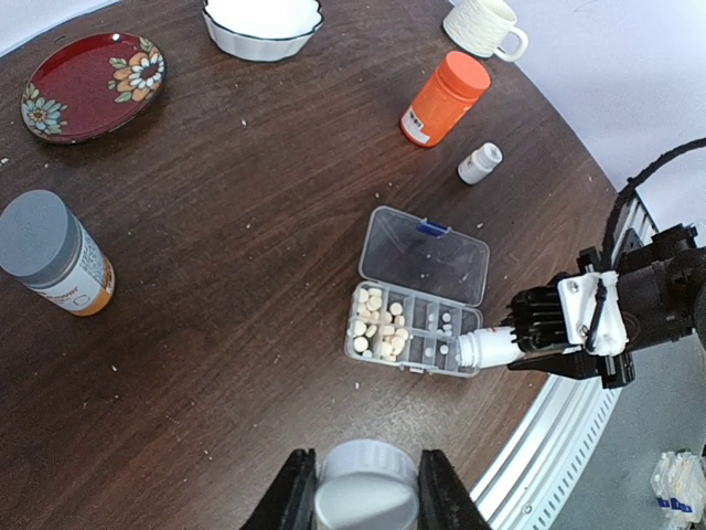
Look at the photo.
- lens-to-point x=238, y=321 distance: 28 cm
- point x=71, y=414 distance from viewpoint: 21 cm
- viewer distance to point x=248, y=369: 27 cm
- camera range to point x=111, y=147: 28 cm
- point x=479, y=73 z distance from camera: 32 cm
